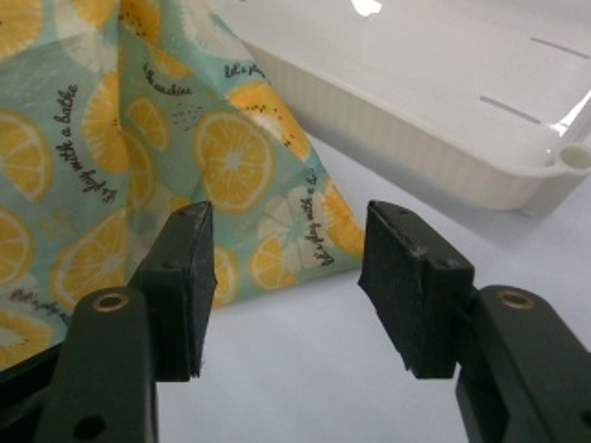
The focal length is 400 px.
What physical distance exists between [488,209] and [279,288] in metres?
0.116

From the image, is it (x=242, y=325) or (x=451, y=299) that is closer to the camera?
(x=451, y=299)

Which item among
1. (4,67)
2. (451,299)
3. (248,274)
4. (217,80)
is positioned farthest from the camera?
(248,274)

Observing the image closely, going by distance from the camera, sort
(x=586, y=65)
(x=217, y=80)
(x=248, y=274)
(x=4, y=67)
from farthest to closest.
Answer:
(x=586, y=65), (x=248, y=274), (x=217, y=80), (x=4, y=67)

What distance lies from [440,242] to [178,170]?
0.443 ft

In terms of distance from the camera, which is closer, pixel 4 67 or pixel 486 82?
pixel 4 67

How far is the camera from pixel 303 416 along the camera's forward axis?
0.175m

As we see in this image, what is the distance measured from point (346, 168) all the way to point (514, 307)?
6.78 inches

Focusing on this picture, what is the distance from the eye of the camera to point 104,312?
0.065 metres

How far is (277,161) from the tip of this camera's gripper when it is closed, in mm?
74

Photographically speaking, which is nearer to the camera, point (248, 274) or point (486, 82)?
point (248, 274)

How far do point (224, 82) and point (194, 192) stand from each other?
52mm

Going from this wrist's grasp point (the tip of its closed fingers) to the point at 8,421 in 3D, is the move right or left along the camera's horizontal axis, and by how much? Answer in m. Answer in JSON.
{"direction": "left", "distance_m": 0.043}

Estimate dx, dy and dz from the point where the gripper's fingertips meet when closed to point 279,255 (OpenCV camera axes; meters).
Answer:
(-0.009, 0.010, 0.079)

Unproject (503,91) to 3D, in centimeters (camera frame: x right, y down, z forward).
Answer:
(12.5, -7.9, 25.0)

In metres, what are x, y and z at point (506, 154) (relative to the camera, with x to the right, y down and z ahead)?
(0.115, -0.037, 0.227)

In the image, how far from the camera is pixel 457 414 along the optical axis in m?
0.170

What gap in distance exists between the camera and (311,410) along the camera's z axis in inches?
6.92

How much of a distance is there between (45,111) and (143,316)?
0.366ft

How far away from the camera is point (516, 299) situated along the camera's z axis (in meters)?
0.074

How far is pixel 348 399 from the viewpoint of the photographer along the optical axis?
177 mm

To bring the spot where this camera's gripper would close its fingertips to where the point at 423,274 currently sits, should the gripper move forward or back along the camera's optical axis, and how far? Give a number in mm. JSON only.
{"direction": "back", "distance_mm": 34}

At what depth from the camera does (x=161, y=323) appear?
0.240ft

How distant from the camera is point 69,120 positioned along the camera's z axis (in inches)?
5.55

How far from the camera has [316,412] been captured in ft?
0.575

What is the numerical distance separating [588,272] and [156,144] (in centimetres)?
20.9

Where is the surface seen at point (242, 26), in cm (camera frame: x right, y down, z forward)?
(-4.1, -15.0, 30.6)
